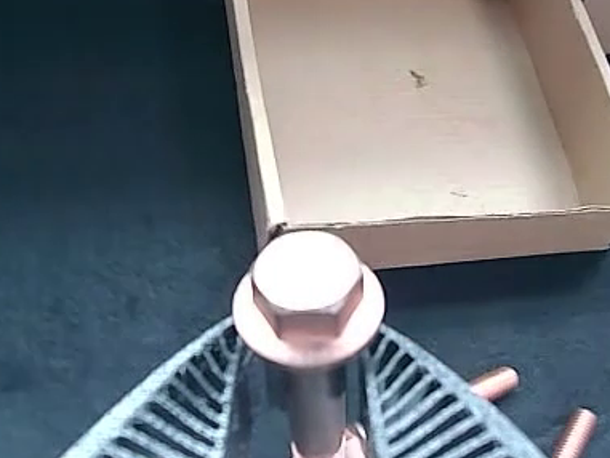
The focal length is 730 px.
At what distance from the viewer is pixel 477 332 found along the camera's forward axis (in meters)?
0.277

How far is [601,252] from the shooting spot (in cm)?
31.0

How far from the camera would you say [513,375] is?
0.873ft

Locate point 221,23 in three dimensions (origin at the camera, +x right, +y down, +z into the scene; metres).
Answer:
(-0.037, -0.092, 0.330)

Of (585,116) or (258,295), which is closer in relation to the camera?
(258,295)

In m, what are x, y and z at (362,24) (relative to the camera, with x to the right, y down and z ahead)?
(0.027, -0.096, 0.340)

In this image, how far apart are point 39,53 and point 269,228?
0.416 ft

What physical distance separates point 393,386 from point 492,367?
0.594 ft

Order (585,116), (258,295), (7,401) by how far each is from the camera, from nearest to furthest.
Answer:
(258,295) → (7,401) → (585,116)

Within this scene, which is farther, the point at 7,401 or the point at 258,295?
the point at 7,401

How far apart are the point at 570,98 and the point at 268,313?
0.871 feet

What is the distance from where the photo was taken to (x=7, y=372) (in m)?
0.237

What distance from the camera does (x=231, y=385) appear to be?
103 millimetres

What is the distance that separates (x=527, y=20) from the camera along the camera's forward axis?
35.4 centimetres

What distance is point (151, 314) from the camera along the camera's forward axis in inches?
10.01

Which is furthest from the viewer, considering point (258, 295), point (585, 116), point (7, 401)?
point (585, 116)

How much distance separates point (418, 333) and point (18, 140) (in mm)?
164

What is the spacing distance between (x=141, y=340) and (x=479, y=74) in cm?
19.8

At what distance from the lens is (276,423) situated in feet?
0.817

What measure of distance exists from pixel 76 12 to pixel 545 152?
21.2cm

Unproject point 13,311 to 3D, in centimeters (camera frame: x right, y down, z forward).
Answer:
(-9.4, 2.7, 24.6)

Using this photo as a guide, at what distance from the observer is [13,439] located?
8.97 inches
